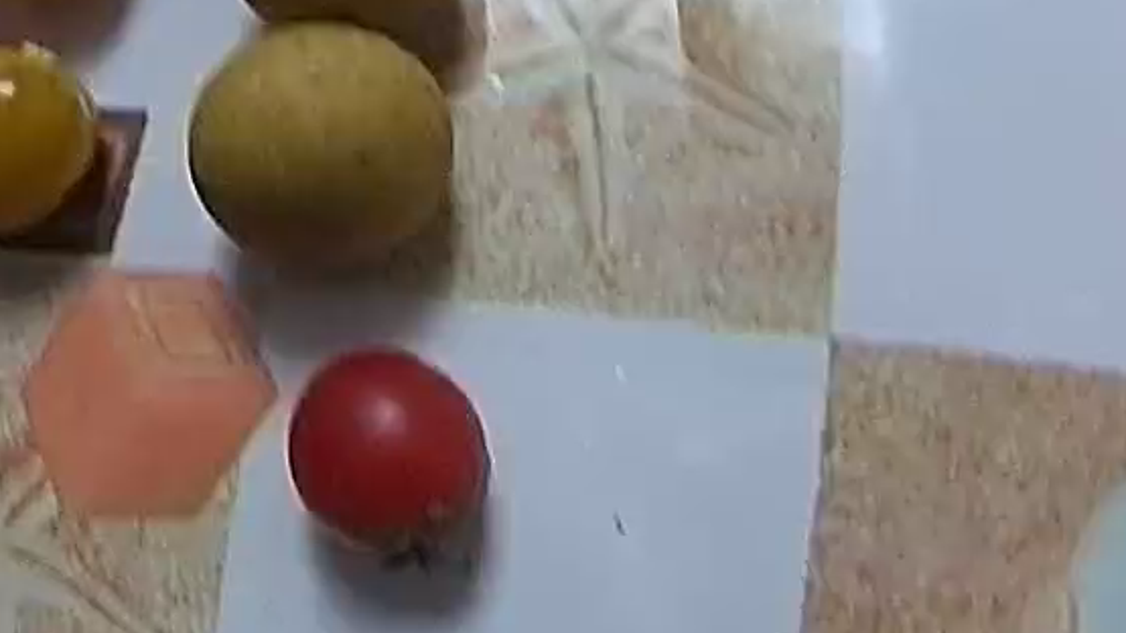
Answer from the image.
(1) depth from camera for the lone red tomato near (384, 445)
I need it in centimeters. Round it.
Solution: 12 centimeters
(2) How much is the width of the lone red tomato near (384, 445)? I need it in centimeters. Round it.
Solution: 2 centimeters
